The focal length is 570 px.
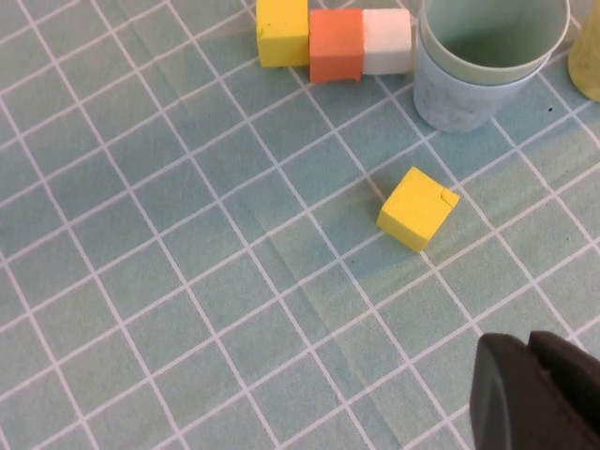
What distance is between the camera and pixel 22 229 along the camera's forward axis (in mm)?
396

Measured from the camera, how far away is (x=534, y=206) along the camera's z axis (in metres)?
0.385

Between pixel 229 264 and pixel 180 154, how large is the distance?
0.294 feet

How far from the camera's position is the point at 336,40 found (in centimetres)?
37.9

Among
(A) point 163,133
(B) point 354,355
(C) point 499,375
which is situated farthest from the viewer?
(A) point 163,133

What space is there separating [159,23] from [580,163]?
0.323 meters

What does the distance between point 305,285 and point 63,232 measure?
0.170 metres

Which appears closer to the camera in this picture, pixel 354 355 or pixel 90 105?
pixel 354 355

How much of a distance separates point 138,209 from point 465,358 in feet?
0.782

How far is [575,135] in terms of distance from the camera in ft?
1.307

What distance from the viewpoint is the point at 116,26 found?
443 mm

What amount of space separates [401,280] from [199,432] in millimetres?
159

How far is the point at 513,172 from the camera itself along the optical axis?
0.392m

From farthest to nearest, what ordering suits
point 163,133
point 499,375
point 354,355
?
point 163,133 → point 354,355 → point 499,375

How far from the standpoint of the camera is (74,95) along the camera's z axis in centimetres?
42.6

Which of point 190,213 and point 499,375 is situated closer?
point 499,375

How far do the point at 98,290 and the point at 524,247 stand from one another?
0.282 m

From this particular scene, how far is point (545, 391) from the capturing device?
0.090m

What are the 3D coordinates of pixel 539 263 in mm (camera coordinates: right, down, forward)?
(155, 20, 374)

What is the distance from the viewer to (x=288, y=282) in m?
0.376

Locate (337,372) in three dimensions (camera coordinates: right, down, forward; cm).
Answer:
(2.2, 8.8, 35.8)

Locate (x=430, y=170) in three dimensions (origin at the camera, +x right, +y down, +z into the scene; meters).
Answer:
(0.089, -0.043, 0.393)

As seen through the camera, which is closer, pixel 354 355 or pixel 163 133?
pixel 354 355
